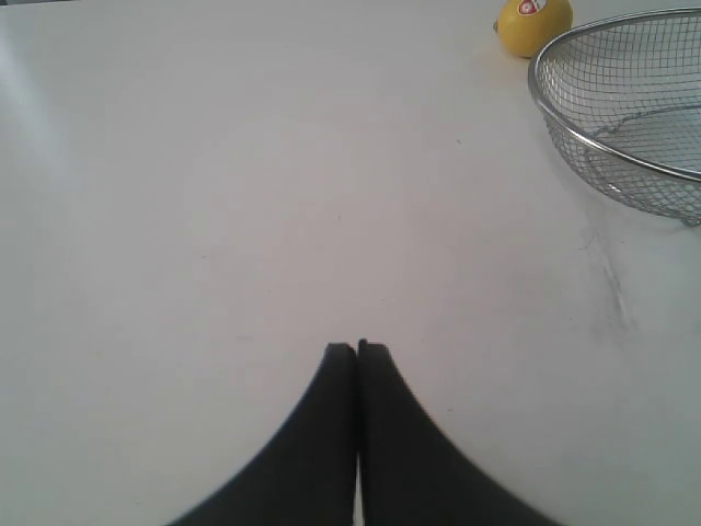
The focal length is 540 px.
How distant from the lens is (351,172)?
37.5 cm

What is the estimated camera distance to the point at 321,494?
6.5 centimetres

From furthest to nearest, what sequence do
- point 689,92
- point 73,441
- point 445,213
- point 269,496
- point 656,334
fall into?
point 689,92 → point 445,213 → point 656,334 → point 73,441 → point 269,496

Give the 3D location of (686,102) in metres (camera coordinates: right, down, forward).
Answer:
(0.248, -0.100, 0.401)

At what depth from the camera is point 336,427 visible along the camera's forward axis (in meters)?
0.083

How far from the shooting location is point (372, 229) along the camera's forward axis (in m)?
0.331

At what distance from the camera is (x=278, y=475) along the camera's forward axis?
0.230ft

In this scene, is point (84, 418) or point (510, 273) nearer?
point (84, 418)

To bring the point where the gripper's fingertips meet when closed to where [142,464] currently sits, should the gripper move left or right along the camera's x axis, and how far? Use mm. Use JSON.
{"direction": "left", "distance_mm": 86}

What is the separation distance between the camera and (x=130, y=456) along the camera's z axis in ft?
0.747

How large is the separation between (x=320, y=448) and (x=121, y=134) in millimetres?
396

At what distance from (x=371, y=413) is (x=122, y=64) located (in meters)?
0.509

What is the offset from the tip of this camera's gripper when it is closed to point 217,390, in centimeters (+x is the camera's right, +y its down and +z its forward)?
(-6.2, 3.8, 13.0)

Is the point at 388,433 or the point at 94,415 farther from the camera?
the point at 94,415

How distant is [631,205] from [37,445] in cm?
33.2

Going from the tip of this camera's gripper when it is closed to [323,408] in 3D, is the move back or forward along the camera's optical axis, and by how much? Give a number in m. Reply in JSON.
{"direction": "back", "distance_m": 0.031}

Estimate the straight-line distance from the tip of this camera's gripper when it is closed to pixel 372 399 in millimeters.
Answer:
29

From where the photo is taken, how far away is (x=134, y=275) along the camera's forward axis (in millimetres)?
305

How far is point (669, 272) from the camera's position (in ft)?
0.986

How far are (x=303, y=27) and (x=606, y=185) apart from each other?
0.353 meters

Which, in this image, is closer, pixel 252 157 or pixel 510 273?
pixel 510 273

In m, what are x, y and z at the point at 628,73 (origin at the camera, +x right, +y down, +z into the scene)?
(0.202, -0.119, 0.393)

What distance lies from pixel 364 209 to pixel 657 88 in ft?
0.801

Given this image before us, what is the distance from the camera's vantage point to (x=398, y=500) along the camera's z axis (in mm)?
64

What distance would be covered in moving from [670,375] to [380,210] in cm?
17.8

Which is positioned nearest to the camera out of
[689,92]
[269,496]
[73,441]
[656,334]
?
[269,496]

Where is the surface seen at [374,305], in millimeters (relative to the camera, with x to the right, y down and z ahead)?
(14, 35, 286)
